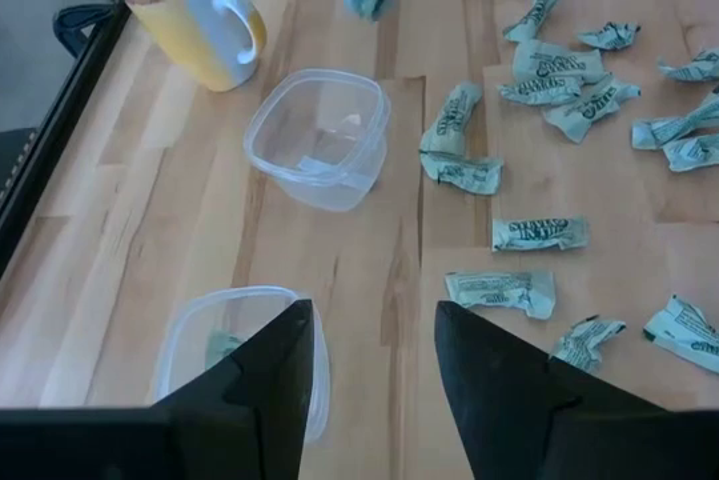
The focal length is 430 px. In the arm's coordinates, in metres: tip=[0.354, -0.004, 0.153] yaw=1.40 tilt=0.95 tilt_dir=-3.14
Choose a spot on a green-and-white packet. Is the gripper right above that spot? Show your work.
Green-and-white packet: pixel (521, 288)
Where the gripper would land: (422, 426)
Gap right in the image ≈ 0.063 m
Gap up in the image ≈ 0.066 m
Image right, in the arm's axes = (cos(yaw), sin(yaw)) = (cos(1.40), sin(1.40)) = (0.170, 0.985)
Image up, in the arm's axes = (-sin(yaw), cos(yaw)) = (-0.985, 0.170)
Move = gap right * image right + gap up * image up = 0.063 * (0.170, 0.985) + 0.066 * (-0.985, 0.170) = (-0.054, 0.073) m
Goal = tip + move = (0.354, -0.004) + (-0.054, 0.073) = (0.300, 0.069) m
Length of the move = sqrt((-0.054)^2 + 0.073^2) = 0.091 m
Lined up (within 0.02 m)? 0.091 >= 0.02, so no
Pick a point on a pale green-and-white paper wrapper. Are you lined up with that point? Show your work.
Pale green-and-white paper wrapper: pixel (570, 118)
Where the gripper would land: (422, 426)
Gap right in the image ≈ 0.118 m
Gap up in the image ≈ 0.178 m
Image right, in the arm's axes = (cos(yaw), sin(yaw)) = (cos(1.40), sin(1.40)) = (0.170, 0.985)
Image up, in the arm's axes = (-sin(yaw), cos(yaw)) = (-0.985, 0.170)
Move = gap right * image right + gap up * image up = 0.118 * (0.170, 0.985) + 0.178 * (-0.985, 0.170) = (-0.155, 0.146) m
Goal = tip + move = (0.354, -0.004) + (-0.155, 0.146) = (0.199, 0.142) m
Length of the move = sqrt((-0.155)^2 + 0.146^2) = 0.213 m
Lined up (within 0.02 m)? 0.213 >= 0.02, so no
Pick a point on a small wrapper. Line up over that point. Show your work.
Small wrapper: pixel (550, 232)
Where the gripper would land: (422, 426)
Gap right in the image ≈ 0.085 m
Gap up in the image ≈ 0.096 m
Image right, in the arm's axes = (cos(yaw), sin(yaw)) = (cos(1.40), sin(1.40)) = (0.170, 0.985)
Image up, in the arm's axes = (-sin(yaw), cos(yaw)) = (-0.985, 0.170)
Move = gap right * image right + gap up * image up = 0.085 * (0.170, 0.985) + 0.096 * (-0.985, 0.170) = (-0.080, 0.100) m
Goal = tip + move = (0.354, -0.004) + (-0.080, 0.100) = (0.274, 0.096) m
Length of the move = sqrt((-0.080)^2 + 0.100^2) = 0.128 m
Lined up before moving (within 0.02 m)? 0.128 >= 0.02, so no
